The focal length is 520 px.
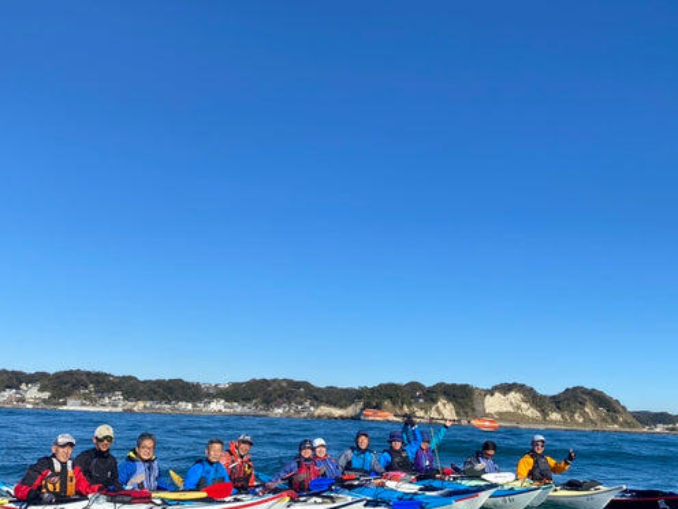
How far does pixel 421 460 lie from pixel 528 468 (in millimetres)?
3316

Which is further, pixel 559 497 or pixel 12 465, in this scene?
pixel 12 465

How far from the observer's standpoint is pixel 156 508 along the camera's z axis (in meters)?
10.8

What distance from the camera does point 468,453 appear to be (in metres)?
38.2

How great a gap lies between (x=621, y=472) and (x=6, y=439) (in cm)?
3767

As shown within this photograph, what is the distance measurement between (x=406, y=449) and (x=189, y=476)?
27.0 ft

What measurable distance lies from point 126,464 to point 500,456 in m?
29.6

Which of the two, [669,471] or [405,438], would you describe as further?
[669,471]

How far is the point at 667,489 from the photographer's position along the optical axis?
2195 centimetres

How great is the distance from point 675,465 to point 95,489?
36.6 meters

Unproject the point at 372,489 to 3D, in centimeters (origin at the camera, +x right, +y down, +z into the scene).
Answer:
(89, 619, 1327)

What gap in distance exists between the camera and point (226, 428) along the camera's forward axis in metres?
62.3

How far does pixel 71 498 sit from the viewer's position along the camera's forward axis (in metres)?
11.0

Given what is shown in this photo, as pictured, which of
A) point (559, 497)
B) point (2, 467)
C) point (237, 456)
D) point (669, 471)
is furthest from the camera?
point (669, 471)

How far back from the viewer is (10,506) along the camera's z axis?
11.5 m

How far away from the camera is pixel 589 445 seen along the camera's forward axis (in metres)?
53.6

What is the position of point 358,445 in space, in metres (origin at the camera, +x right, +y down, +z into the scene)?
(0.61, 5.83, 15.41)

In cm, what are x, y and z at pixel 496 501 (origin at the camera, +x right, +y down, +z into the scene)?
(461, 724, 1463)

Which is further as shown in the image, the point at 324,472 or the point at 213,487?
the point at 324,472

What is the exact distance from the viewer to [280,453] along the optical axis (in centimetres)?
3268

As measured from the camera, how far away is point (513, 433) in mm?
73648

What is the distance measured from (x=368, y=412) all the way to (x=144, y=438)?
32.9 ft

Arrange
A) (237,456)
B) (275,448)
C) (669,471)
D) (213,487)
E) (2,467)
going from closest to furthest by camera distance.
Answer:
(213,487) → (237,456) → (2,467) → (669,471) → (275,448)
